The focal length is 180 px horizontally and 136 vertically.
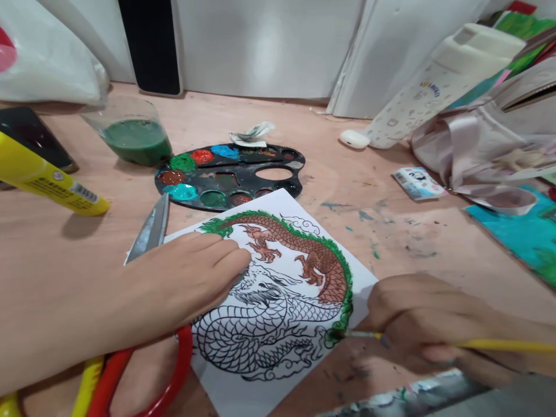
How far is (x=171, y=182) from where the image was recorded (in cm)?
21.3

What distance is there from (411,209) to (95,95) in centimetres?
52.7

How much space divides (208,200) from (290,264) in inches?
5.40

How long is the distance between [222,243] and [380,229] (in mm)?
215

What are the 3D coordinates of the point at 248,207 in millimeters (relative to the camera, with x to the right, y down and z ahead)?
(-37, -2, 222)

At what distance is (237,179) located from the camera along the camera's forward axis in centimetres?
24.4

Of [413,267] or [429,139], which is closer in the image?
[413,267]

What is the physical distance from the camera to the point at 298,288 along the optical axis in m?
0.193

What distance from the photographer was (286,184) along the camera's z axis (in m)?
0.258

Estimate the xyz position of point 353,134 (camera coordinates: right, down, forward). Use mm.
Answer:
(135, -179, 351)

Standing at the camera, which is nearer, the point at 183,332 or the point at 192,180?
the point at 183,332

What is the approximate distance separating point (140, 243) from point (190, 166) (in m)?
0.140

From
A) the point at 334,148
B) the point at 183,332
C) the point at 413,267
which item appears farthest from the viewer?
the point at 334,148

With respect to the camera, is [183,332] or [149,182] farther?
[149,182]

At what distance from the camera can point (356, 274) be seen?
218 millimetres

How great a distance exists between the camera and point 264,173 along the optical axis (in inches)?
10.44

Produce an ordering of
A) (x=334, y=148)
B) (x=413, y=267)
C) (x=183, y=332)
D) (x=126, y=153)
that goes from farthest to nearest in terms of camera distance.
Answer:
1. (x=334, y=148)
2. (x=413, y=267)
3. (x=126, y=153)
4. (x=183, y=332)

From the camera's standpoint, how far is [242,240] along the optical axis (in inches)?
8.02

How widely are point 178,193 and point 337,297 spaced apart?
9.17 inches

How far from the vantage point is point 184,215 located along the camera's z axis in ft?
0.665

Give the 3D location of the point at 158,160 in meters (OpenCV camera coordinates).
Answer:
(-0.156, -0.084, 0.222)

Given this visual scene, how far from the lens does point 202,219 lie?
0.204 metres

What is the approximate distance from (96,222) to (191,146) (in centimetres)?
18.1
